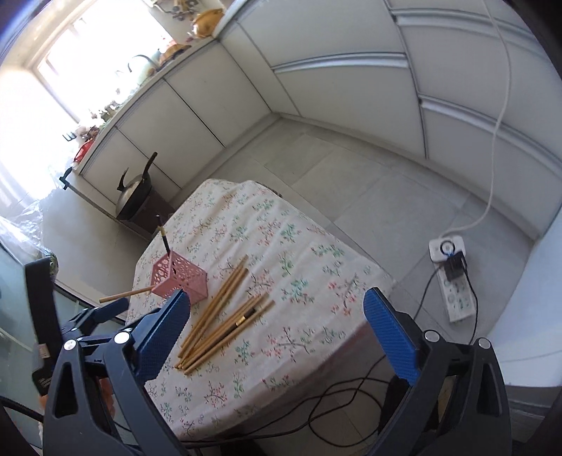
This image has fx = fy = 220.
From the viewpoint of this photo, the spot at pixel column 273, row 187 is 95.8 cm away.
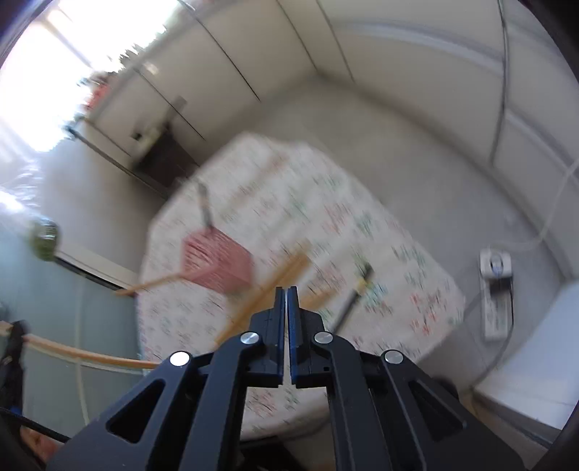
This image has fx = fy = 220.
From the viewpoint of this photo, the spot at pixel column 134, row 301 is 57.1 cm away.
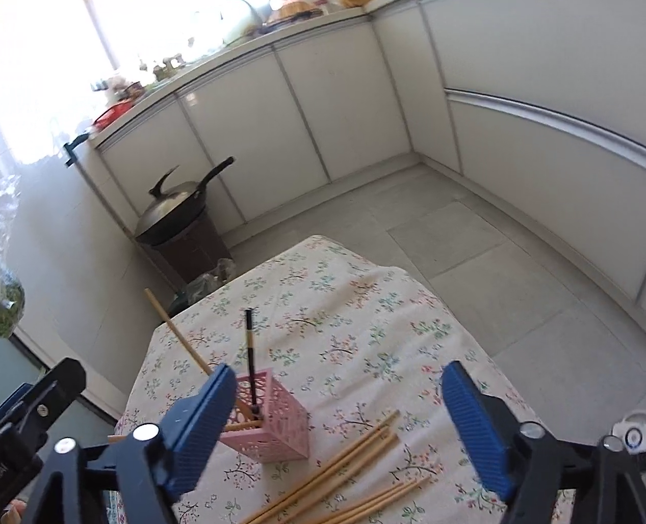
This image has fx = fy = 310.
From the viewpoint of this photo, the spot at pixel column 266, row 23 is 111.0 cm away.
